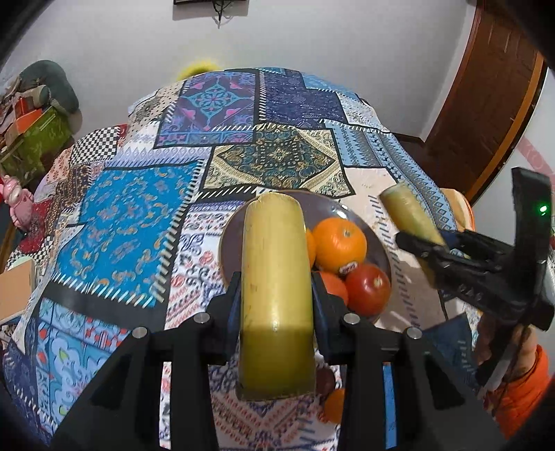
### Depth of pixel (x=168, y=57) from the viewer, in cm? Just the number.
81.6

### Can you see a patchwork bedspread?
Yes

